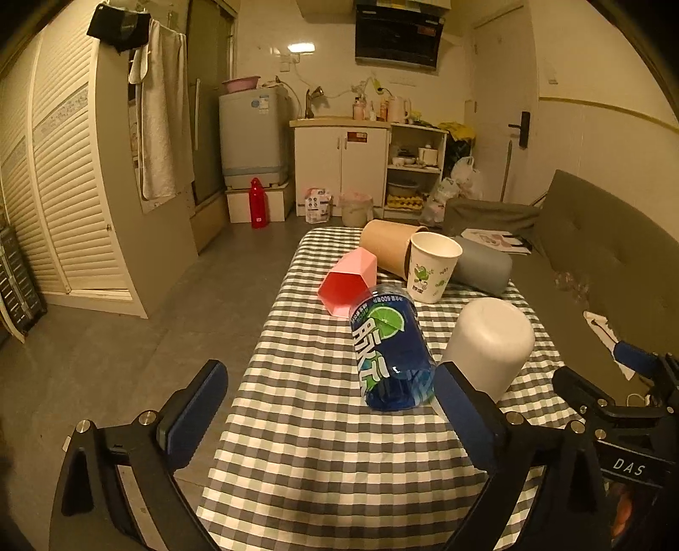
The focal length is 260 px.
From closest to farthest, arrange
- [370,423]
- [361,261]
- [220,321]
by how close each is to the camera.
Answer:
1. [370,423]
2. [361,261]
3. [220,321]

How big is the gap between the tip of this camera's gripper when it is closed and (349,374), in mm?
135

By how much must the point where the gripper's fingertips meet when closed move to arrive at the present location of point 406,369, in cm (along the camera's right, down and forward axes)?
(5.7, 2.5, 5.2)

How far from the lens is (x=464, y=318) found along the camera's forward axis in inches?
6.91

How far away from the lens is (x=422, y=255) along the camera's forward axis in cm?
31.0

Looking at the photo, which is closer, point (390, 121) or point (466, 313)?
point (466, 313)

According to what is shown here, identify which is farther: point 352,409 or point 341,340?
point 341,340

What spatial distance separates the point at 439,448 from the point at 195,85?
6.596ft

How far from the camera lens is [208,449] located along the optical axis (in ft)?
1.974

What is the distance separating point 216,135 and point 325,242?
181.5 centimetres

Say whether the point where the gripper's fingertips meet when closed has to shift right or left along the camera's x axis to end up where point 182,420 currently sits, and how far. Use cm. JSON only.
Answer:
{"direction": "left", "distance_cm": 4.7}

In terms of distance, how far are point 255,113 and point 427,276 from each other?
188.1 cm

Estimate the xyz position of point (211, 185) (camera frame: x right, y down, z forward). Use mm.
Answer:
(-899, -795, 1728)

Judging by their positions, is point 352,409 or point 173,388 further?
point 173,388

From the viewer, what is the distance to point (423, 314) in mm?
329

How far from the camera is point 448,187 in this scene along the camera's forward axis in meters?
1.864

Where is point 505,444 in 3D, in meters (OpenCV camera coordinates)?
(0.050, 0.045, 0.053)

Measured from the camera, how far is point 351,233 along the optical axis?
21.48 inches

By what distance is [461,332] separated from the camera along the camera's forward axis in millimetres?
174

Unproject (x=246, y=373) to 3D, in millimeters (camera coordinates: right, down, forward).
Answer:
(-87, 87, 252)

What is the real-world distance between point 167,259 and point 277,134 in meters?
1.181

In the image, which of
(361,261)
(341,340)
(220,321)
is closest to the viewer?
(341,340)

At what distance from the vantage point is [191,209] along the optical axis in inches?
57.98

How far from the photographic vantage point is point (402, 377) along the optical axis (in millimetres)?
187

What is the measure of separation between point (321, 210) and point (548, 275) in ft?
5.292

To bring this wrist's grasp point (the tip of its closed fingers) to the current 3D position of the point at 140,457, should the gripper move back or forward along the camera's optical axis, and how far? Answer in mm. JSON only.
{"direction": "back", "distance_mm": 85}

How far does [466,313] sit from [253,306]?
1.075 metres
